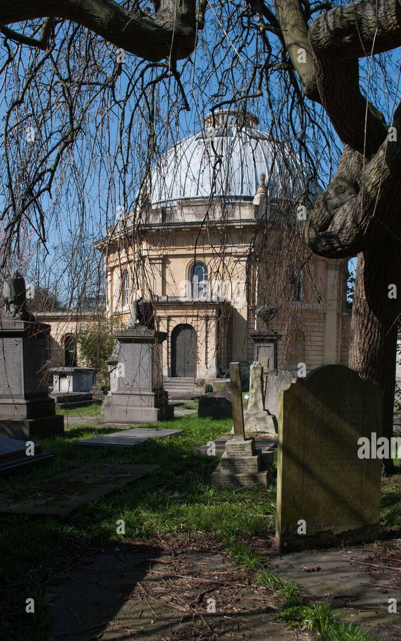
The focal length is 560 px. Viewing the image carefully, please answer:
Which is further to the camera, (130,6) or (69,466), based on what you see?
(69,466)

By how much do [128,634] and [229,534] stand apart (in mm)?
1753

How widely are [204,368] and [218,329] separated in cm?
2465

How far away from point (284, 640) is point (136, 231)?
114 inches

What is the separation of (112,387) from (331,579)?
12078 millimetres

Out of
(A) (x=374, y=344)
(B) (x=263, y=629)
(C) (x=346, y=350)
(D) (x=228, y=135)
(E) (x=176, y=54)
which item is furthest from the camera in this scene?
(C) (x=346, y=350)

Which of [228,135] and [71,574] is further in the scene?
[228,135]

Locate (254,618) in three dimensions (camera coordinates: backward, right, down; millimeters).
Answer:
(-3399, 332, 1826)

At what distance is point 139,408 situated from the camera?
13.8 m

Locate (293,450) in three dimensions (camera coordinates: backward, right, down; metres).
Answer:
(-4.56, 0.77, 1.07)

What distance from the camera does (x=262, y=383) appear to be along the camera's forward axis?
1202 centimetres

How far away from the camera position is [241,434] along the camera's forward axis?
7300 millimetres

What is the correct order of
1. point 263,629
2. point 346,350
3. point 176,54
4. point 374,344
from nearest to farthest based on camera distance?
1. point 263,629
2. point 176,54
3. point 374,344
4. point 346,350

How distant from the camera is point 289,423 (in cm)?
458

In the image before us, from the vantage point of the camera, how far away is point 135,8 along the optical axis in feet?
15.6

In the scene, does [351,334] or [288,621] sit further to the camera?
[351,334]

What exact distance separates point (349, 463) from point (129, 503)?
2.35 meters

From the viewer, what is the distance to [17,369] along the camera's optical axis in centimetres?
1083

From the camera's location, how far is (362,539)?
474 cm

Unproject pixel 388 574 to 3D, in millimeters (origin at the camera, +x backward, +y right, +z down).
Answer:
(-4047, 1377, 1866)

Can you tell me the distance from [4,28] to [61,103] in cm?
70

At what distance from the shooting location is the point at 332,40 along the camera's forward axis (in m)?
4.35

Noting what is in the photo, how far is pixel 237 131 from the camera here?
4.83 meters
